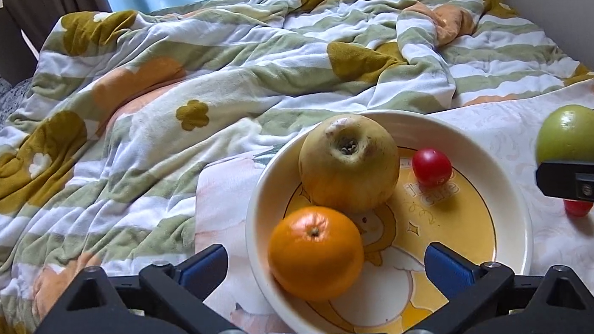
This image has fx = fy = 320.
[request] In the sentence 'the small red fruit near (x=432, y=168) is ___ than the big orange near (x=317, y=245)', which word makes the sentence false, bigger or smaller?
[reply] bigger
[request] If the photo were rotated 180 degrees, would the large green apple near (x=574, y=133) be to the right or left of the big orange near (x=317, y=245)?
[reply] left
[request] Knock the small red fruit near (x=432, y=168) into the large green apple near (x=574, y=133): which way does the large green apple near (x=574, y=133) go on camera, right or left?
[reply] right
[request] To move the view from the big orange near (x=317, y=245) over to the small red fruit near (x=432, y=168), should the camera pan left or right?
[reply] right
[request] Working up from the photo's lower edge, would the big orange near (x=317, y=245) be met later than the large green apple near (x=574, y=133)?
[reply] no
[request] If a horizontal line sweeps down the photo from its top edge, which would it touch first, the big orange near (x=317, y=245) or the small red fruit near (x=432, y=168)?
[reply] the small red fruit
